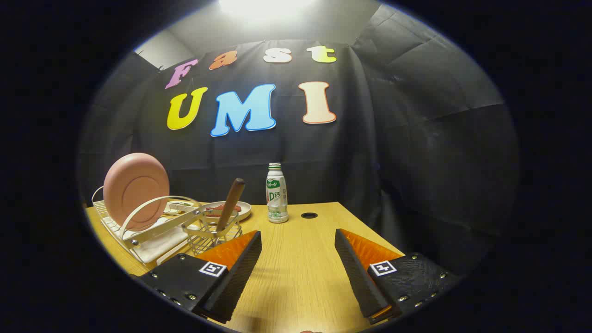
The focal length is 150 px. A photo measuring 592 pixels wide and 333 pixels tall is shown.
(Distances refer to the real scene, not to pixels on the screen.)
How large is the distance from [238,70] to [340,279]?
3.714 ft

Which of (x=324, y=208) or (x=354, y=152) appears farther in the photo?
(x=354, y=152)

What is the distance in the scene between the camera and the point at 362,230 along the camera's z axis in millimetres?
317

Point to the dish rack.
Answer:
[139, 231]

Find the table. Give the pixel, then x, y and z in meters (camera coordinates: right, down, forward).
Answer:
[296,268], at (-0.006, 0.161, 0.178)

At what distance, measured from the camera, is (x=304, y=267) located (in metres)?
0.183

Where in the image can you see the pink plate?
(135,189)

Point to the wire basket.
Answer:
[211, 234]

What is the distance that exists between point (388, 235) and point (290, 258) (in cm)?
56.9

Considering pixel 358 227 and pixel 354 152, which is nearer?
pixel 358 227

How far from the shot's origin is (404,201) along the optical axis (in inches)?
20.18

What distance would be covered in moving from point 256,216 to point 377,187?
1.877 feet

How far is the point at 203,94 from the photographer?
0.657 m

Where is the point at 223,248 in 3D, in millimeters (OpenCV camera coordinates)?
(-63, 71, 97)

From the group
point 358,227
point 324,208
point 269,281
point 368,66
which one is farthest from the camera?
point 368,66

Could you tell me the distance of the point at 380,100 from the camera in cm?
61.5

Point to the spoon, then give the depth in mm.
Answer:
[231,199], 182 mm

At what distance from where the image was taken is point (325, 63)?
69.9 cm

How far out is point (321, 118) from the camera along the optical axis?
68.0 centimetres

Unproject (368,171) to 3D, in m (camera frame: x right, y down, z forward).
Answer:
(0.331, -0.006, 0.687)

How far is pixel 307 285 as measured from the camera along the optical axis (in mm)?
142

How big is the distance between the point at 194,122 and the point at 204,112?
8.1cm
